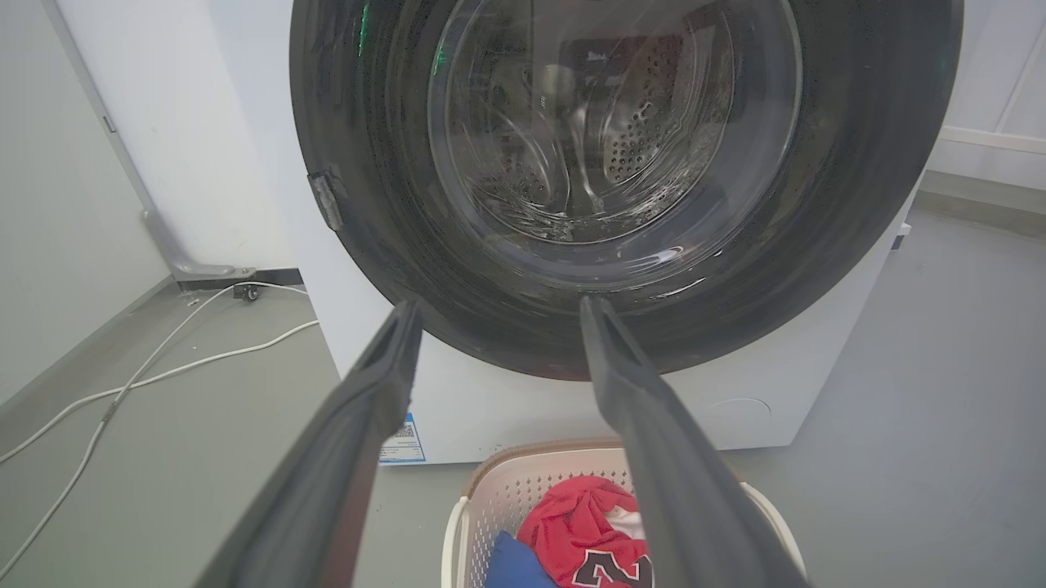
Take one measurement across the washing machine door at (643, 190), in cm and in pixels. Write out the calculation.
True size ≈ 48.0 cm
Endpoints: (312, 190), (910, 190)
Apparent size = 910 - 312 = 598 px
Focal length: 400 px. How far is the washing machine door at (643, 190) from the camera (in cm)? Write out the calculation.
Distance = focal length · true size / apparent size = 400 · 48.0 / 598 = 32.1 cm
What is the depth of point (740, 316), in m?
0.375
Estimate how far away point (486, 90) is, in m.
0.347
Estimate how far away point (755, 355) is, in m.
0.465
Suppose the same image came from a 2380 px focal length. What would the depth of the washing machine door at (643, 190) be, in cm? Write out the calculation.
Distance = focal length · true size / apparent size = 2380 · 48.0 / 598 = 191.0 cm
